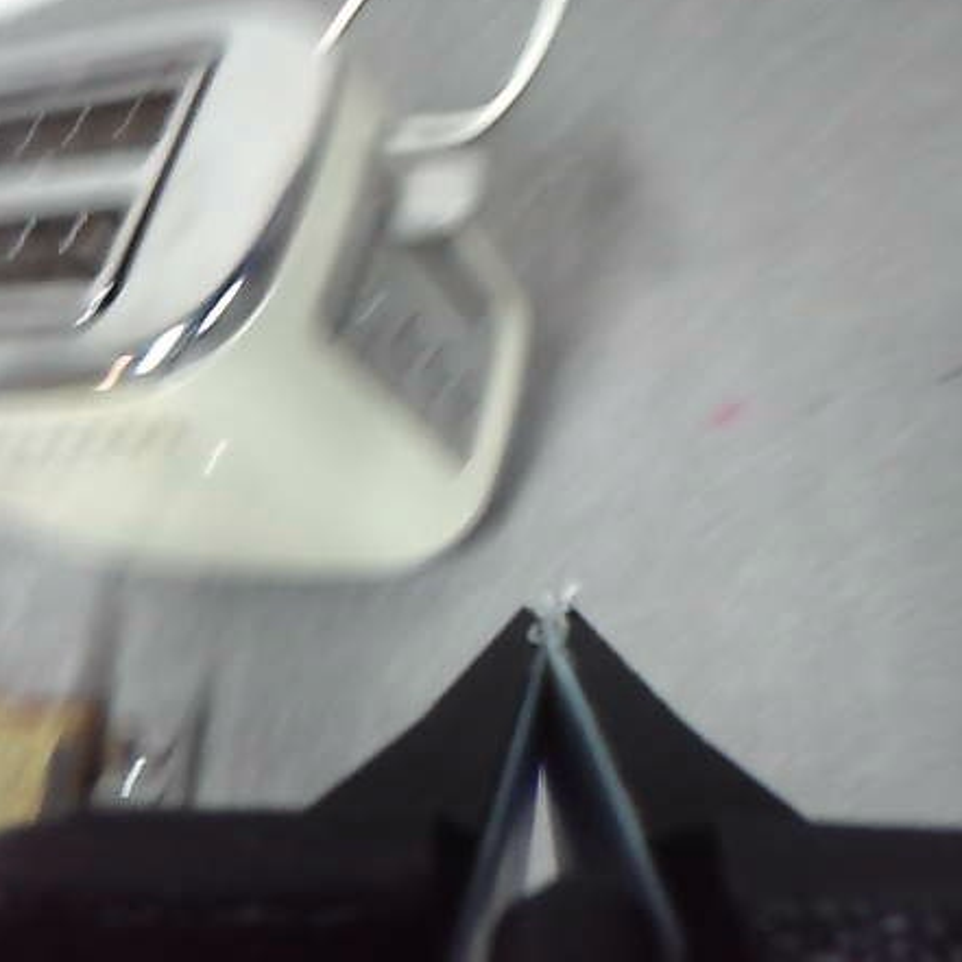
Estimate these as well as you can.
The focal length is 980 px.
In the wrist camera view, aligning the jaws with the toaster takes a move of 10.2 centimeters left and 0.5 centimeters up.
To be level with the toaster, the gripper must still advance 14.8 centimeters.
